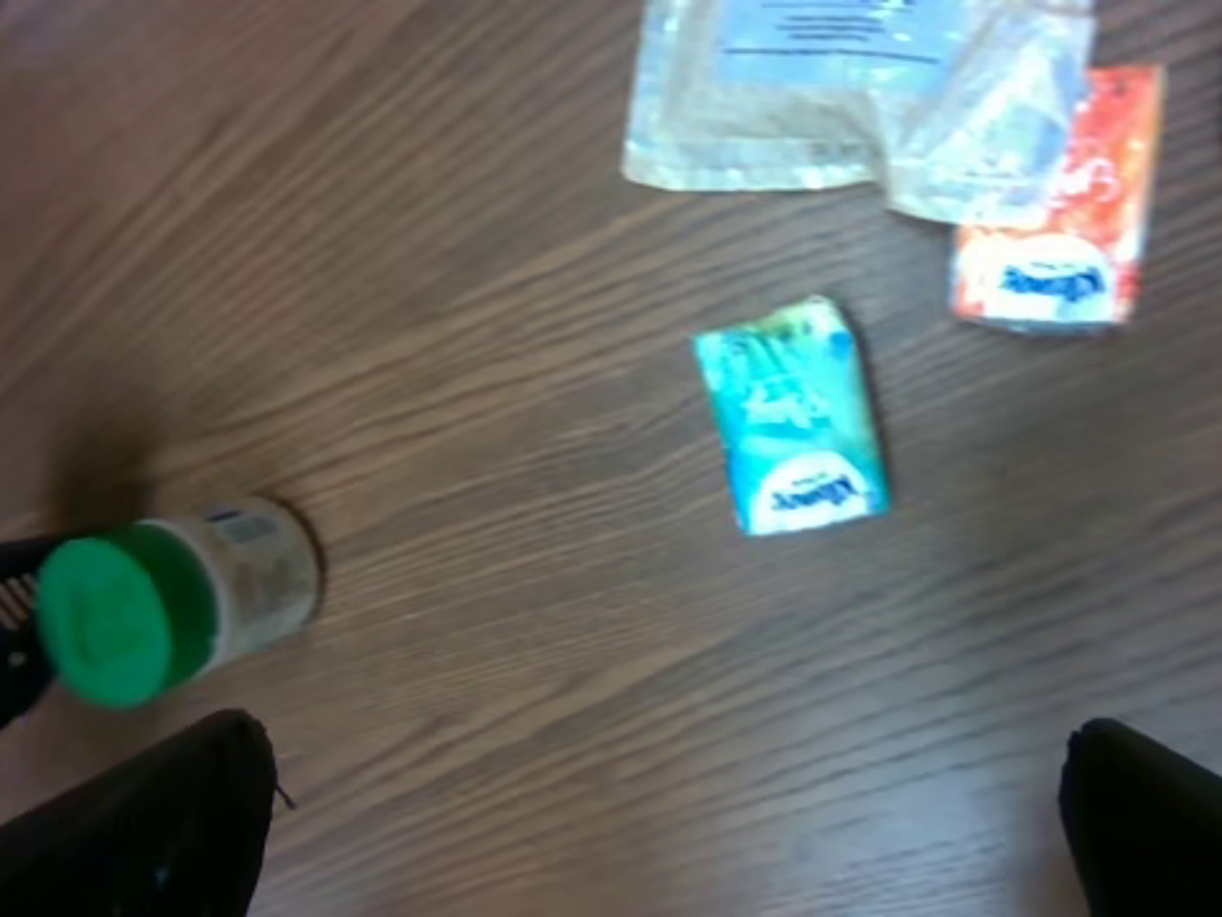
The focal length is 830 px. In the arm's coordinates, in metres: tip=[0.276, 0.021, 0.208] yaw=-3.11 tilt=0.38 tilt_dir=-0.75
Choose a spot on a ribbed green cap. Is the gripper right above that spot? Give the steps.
Ribbed green cap: pixel (128, 597)
Spot straight below the gripper: (832, 474)
Gap right in the picture ≈ -0.253 m
Gap up in the picture ≈ -0.052 m
Picture right, in the arm's axes = (cos(yaw), sin(yaw)) = (cos(-3.11), sin(-3.11)) = (-1.000, -0.032)
Picture up, in the arm's axes = (-sin(yaw), cos(yaw)) = (0.032, -1.000)
Move = gap right · picture right + gap up · picture up = -0.253 · (-1.000, -0.032) + (-0.052) · (0.032, -1.000) = (0.251, 0.060) m
Goal = tip + move = (0.276, 0.021) + (0.251, 0.060) = (0.527, 0.081) m
Distance to move = √(0.251² + 0.060²) = 0.258 m
Lined up (within 0.02 m)? 0.258 ≥ 0.02, so no
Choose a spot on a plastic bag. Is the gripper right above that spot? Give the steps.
Plastic bag: pixel (800, 98)
Spot straight below the gripper: (832, 474)
Gap right in the picture ≈ -0.013 m
Gap up in the picture ≈ 0.119 m
Picture right, in the arm's axes = (cos(yaw), sin(yaw)) = (cos(-3.11), sin(-3.11)) = (-1.000, -0.032)
Picture up, in the arm's axes = (-sin(yaw), cos(yaw)) = (0.032, -1.000)
Move = gap right · picture right + gap up · picture up = -0.013 · (-1.000, -0.032) + 0.119 · (0.032, -1.000) = (0.017, -0.119) m
Goal = tip + move = (0.276, 0.021) + (0.017, -0.119) = (0.293, -0.098) m
Distance to move = √(0.017² + (-0.119)²) = 0.120 m
Lined up (within 0.02 m)? 0.120 ≥ 0.02, so no
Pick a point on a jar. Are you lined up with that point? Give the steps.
Jar: pixel (184, 589)
Spot straight below the gripper: (832, 474)
Gap right in the picture ≈ -0.239 m
Gap up in the picture ≈ -0.051 m
Picture right, in the arm's axes = (cos(yaw), sin(yaw)) = (cos(-3.11), sin(-3.11)) = (-1.000, -0.032)
Picture up, in the arm's axes = (-sin(yaw), cos(yaw)) = (0.032, -1.000)
Move = gap right · picture right + gap up · picture up = -0.239 · (-1.000, -0.032) + (-0.051) · (0.032, -1.000) = (0.237, 0.059) m
Goal = tip + move = (0.276, 0.021) + (0.237, 0.059) = (0.513, 0.080) m
Distance to move = √(0.237² + 0.059²) = 0.244 m
Lined up (within 0.02 m)? 0.244 ≥ 0.02, so no
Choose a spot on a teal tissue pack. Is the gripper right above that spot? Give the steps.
Teal tissue pack: pixel (785, 373)
Spot straight below the gripper: (832, 474)
Gap right in the picture ≈ -0.015 m
Gap up in the picture ≈ 0.032 m
Picture right, in the arm's axes = (cos(yaw), sin(yaw)) = (cos(-3.11), sin(-3.11)) = (-1.000, -0.032)
Picture up, in the arm's axes = (-sin(yaw), cos(yaw)) = (0.032, -1.000)
Move = gap right · picture right + gap up · picture up = -0.015 · (-1.000, -0.032) + 0.032 · (0.032, -1.000) = (0.016, -0.032) m
Goal = tip + move = (0.276, 0.021) + (0.016, -0.032) = (0.292, -0.011) m
Distance to move = √(0.016² + (-0.032)²) = 0.036 m
Lined up (within 0.02 m)? 0.036 ≥ 0.02, so no
